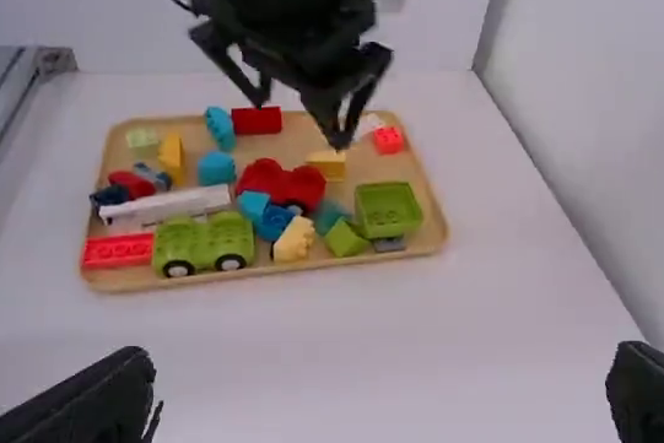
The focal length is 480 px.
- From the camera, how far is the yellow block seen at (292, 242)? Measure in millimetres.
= 486
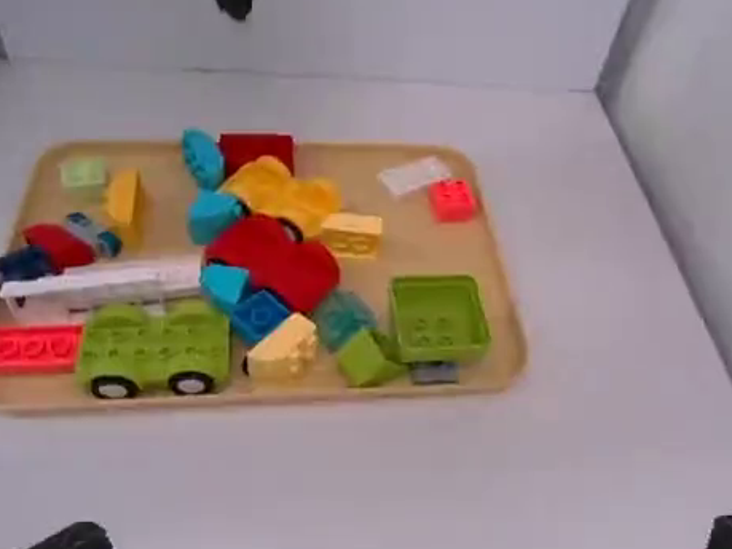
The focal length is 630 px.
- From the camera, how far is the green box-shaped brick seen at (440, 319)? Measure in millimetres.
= 442
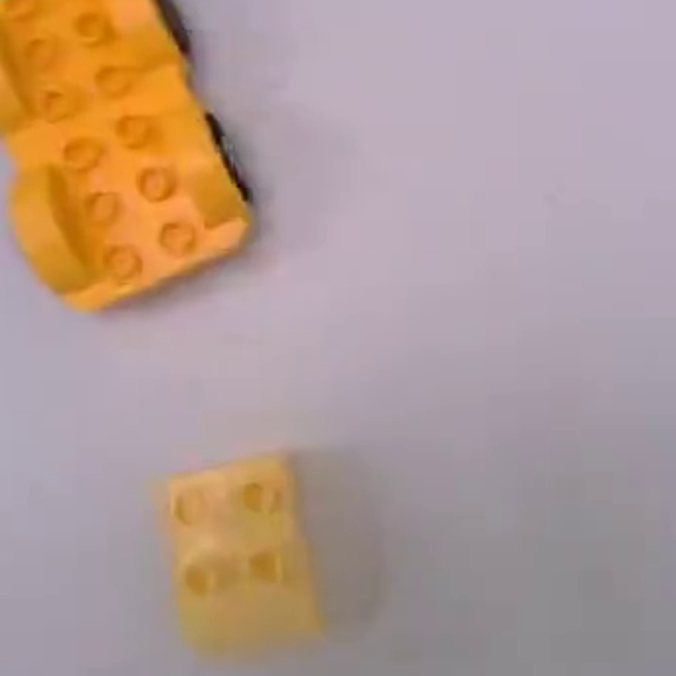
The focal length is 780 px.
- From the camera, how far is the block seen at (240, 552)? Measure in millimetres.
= 188
